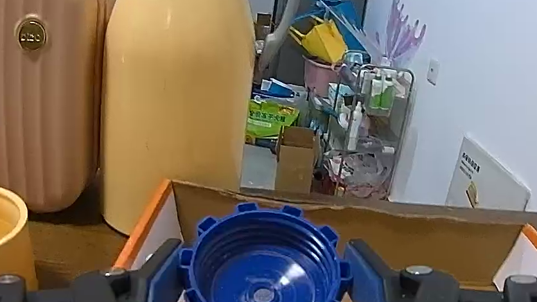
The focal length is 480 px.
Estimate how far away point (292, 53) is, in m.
2.953
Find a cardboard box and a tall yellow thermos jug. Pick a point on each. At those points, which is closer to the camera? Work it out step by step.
Cardboard box: at (295, 151), depth ≈ 214.0 cm
Tall yellow thermos jug: at (178, 35), depth ≈ 37.9 cm
Depths: 37.9 < 214.0
Answer: tall yellow thermos jug
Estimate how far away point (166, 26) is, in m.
0.377
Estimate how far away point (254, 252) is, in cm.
15.3
